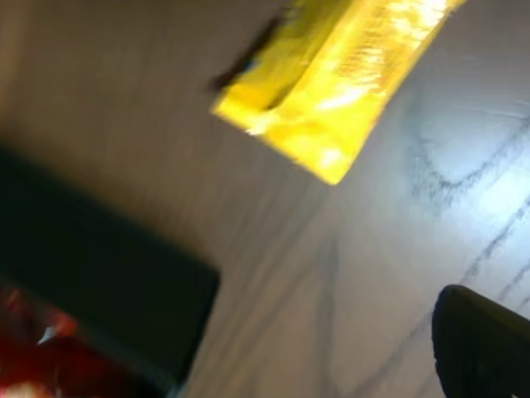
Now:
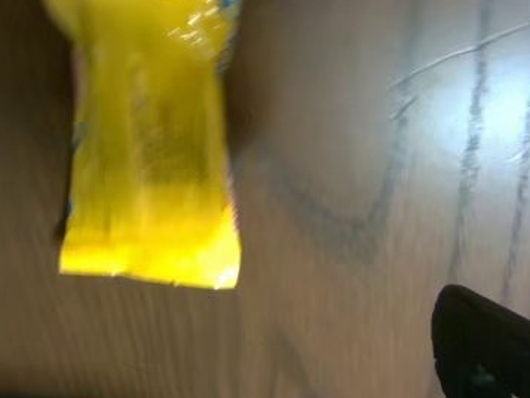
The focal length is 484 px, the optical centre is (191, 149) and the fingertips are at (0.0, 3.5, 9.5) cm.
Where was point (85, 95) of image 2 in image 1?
out of view
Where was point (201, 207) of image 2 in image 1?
[358, 111]
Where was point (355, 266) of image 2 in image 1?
[425, 213]
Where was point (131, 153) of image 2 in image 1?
[338, 46]
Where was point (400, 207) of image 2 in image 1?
[485, 184]
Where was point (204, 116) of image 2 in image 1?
[413, 45]
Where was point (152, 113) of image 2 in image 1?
[380, 24]
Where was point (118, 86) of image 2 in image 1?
out of view
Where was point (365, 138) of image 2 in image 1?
[494, 123]
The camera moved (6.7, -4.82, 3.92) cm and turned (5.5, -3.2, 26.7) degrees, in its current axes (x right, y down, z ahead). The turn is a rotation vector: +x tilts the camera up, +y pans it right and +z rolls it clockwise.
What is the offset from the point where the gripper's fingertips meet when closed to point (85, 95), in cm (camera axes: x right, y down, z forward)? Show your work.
Match in image 1: out of view, so can't triangulate
Estimated depth ≈ 15.4 cm
Right of the camera = (x - centre x) × depth / focal length = (85 - 191) × 15.4 / 484 = -3.4 cm
Down from the camera = (y - centre y) × depth / focal length = (95 - 149) × 15.4 / 484 = -1.7 cm
From the fingertips = (right, down, depth) - fingertips = (-3.4, -1.7, 15.4) - (0.0, 3.5, 9.5) = (-3.4, -5.2, 5.9) cm
Would the fingertips close on that exact spot? no
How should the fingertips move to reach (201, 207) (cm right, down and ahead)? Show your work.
Match in image 1: (358, 111)
Lens distortion: small
Without the rotation = (358, 111) rotated by (-5.5, 3.2, -26.7) degrees = (361, 78)
Shift in x = 361 - 201 = 160 px
Pixels from centre = 361 - 191 = 170 px
Depth = (focal length × move right - pixels from centre × move ahead) / shift = (484 × 6.7 - 170 × 3.92) / 160 = (3242.8 - 666.4) / 160 = 2576.4 / 160 = 16.1 cm
Right of the camera = (x - centre x) × depth / focal length = (201 - 191) × 16.1 / 484 = 0.3 cm
Down from the camera = (y - centre y) × depth / focal length = (207 - 149) × 16.1 / 484 = 1.9 cm
From the fingertips = (right, down, depth) - fingertips = (0.3, 1.9, 16.1) - (0.0, 3.5, 9.5) = (0.3, -1.6, 6.6) cm
Would the fingertips close on that exact spot? no
